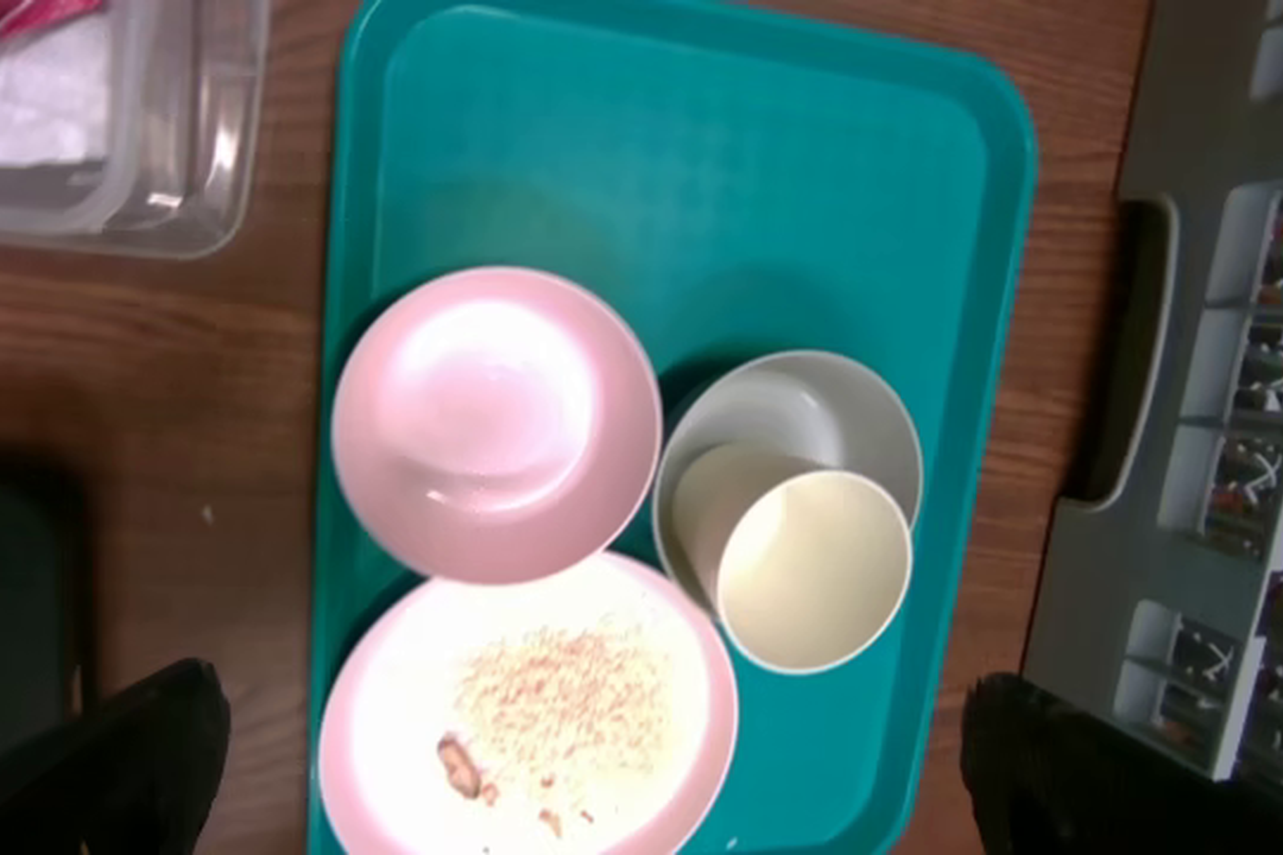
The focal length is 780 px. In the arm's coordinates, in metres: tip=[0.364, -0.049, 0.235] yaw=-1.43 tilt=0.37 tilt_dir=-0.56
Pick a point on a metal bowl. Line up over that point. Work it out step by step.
Metal bowl: at (789, 409)
Spot straight below the gripper: (458, 416)
Offset right in the image ≈ 0.144 m
Offset up in the image ≈ 0.001 m
Image right, in the arm's axes = (cos(yaw), sin(yaw)) = (cos(-1.43), sin(-1.43)) = (0.140, -0.990)
Image up, in the arm's axes = (-sin(yaw), cos(yaw)) = (0.990, 0.140)
Move = offset right * image right + offset up * image up = 0.144 * (0.140, -0.990) + 0.001 * (0.990, 0.140) = (0.021, -0.142) m
New position = tip + move = (0.364, -0.049) + (0.021, -0.142) = (0.385, -0.191) m
Length of the move = sqrt(0.021^2 + (-0.142)^2) = 0.144 m
Lined up before the move (within 0.02 m)? 0.144 >= 0.02, so no
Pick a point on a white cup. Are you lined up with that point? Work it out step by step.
White cup: at (811, 571)
Spot straight below the gripper: (458, 416)
Offset right in the image ≈ 0.131 m
Offset up in the image ≈ -0.056 m
Image right, in the arm's axes = (cos(yaw), sin(yaw)) = (cos(-1.43), sin(-1.43)) = (0.140, -0.990)
Image up, in the arm's axes = (-sin(yaw), cos(yaw)) = (0.990, 0.140)
Move = offset right * image right + offset up * image up = 0.131 * (0.140, -0.990) + (-0.056) * (0.990, 0.140) = (-0.037, -0.138) m
New position = tip + move = (0.364, -0.049) + (-0.037, -0.138) = (0.327, -0.187) m
Length of the move = sqrt((-0.037)^2 + (-0.138)^2) = 0.143 m
Lined up (within 0.02 m)? 0.143 >= 0.02, so no
